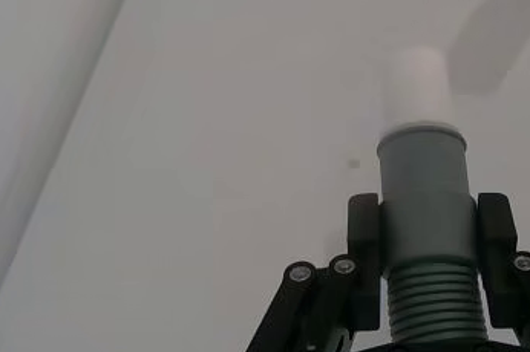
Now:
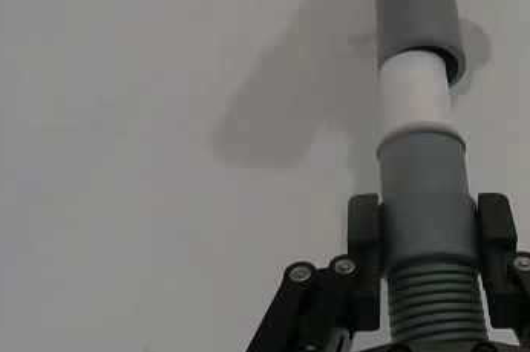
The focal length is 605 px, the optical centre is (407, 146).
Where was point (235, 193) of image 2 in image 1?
[476, 40]
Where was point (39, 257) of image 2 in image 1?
[280, 49]
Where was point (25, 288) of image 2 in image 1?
[264, 73]
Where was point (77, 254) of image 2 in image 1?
[314, 56]
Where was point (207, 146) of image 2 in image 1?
out of view
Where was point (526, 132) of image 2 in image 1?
out of view
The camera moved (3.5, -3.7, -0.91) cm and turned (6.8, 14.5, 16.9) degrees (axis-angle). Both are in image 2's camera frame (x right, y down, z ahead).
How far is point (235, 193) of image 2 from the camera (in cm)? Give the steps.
In image 1: (476, 40)
Lens distortion: small
With the camera's turn undone = (476, 40) rotated by (-6.8, -14.5, -16.9) degrees = (301, 119)
Shift in y = 119 - 193 = -74 px
Pixels from centre = 119 - 146 = -27 px
Depth = (focal length * move down - pixels from centre * move ahead) / shift = (605 * (-3.7) - (-27) * (-0.91)) / (-74) = (-2238.5 - 24.57) / (-74) = -2263.07 / (-74) = 30.6 cm
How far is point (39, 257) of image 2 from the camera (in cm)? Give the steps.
In image 1: (280, 49)
Lens distortion: too large to triangulate
Depth by eye ≈ 29.3 cm
